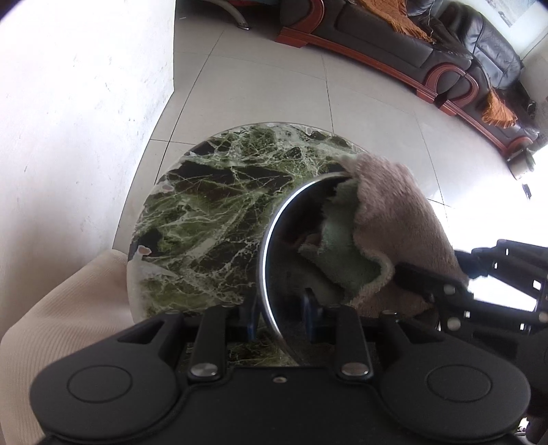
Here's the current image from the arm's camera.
- How far is it from the spot at pixel x=233, y=213 over to the spot at pixel x=244, y=257?
[1] 2.0 cm
[2] 11.8 cm
[3] 6.5 cm
[4] 3.6 cm
- [4] 3.6 cm
- Any idea how far the spot at pixel x=85, y=181 is from the spot at pixel x=329, y=69?
[1] 290.3 cm
[2] 60.8 cm
[3] 132.9 cm
[4] 27.8 cm
- [3] 132.9 cm
- What distance separates the spot at pixel x=93, y=337 from the camera?
[1] 41.1 cm
[2] 21.6 cm
- [2] 21.6 cm
- Quick check: how far is the spot at pixel x=280, y=197 from the spot at pixel x=93, y=337?
[1] 6.2 cm
[2] 26.3 cm
[3] 12.8 cm
- [2] 26.3 cm
